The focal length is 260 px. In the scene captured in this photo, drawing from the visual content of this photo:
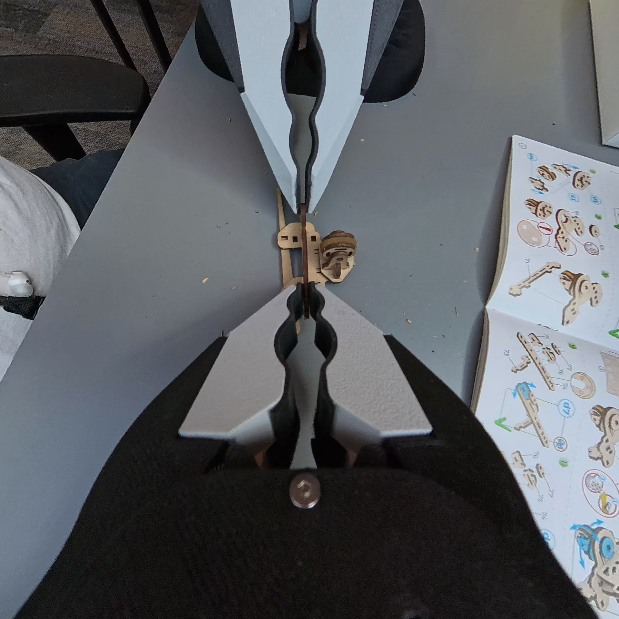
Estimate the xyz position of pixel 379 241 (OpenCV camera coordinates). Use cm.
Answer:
(4.8, -4.7, 17.8)

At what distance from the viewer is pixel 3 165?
0.777 feet

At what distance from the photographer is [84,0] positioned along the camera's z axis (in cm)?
120.7

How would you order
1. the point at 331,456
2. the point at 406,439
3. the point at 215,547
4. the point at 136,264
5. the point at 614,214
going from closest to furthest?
the point at 215,547, the point at 406,439, the point at 331,456, the point at 136,264, the point at 614,214

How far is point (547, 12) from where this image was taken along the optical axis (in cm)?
25.0

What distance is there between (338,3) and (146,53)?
63.80 inches

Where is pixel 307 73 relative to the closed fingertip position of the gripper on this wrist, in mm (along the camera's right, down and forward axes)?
(0, -165, 44)

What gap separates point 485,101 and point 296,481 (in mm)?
304

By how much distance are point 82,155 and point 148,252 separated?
1.448 ft

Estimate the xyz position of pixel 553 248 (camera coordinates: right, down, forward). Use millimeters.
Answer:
(161, -41, 171)

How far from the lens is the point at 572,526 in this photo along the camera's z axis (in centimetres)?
13.8

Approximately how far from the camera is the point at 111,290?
0.160 metres

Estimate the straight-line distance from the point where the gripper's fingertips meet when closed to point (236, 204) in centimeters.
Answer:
8.1

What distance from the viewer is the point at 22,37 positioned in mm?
1132

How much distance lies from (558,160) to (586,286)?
109mm

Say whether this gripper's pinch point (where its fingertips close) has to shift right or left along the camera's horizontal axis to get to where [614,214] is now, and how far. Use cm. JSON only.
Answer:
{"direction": "right", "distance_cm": 22.2}

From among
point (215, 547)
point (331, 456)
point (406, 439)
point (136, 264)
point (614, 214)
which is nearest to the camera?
point (215, 547)

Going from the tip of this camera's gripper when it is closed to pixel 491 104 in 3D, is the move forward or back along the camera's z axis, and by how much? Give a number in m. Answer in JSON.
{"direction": "forward", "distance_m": 0.063}

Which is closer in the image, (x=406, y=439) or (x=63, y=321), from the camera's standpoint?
(x=406, y=439)

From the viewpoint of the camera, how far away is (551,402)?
0.495 feet

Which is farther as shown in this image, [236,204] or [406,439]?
[236,204]

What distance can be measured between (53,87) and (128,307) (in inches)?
14.83

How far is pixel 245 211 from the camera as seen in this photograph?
179 millimetres

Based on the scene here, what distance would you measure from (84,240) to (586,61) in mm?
441

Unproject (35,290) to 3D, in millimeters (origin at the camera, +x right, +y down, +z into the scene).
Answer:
(-232, -16, 220)

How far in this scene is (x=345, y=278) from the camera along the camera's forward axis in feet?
0.559

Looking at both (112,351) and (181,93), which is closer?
(112,351)
